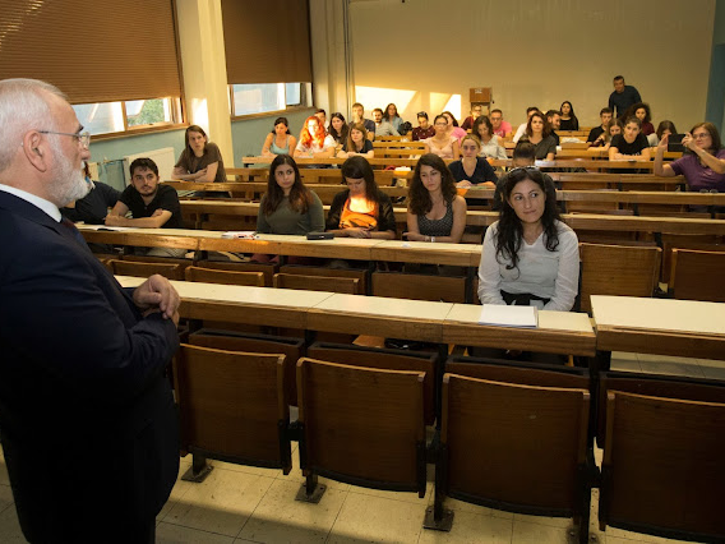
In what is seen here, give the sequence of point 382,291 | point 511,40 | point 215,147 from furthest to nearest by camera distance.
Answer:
point 511,40 → point 215,147 → point 382,291

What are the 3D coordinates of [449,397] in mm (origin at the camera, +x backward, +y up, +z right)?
(-1952, -382, 266)

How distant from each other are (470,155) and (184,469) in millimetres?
3771

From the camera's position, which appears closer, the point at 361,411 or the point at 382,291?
the point at 361,411

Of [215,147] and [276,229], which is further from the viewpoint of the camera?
[215,147]

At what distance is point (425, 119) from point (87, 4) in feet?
18.8

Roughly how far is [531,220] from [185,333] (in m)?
1.54

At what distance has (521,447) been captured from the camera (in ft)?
6.32

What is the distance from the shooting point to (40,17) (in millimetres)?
6437

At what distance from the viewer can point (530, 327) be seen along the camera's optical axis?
2.05 metres

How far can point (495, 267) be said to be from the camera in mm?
2861

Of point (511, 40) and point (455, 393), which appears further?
point (511, 40)

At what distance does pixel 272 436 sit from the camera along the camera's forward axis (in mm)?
2197

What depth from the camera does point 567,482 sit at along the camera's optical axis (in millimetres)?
1918

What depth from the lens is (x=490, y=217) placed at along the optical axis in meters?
4.27

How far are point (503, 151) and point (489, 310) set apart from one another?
5.69 meters

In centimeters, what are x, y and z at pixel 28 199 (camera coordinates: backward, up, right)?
(-118, 13, -62)

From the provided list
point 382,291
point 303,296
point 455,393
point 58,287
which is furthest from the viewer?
point 382,291

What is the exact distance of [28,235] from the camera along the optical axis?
1109 mm

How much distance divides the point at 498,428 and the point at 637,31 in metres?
13.0

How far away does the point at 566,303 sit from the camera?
2.75m

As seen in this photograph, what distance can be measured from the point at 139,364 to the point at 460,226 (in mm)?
2989

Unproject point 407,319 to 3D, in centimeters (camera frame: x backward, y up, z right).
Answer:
(-216, -16, 15)
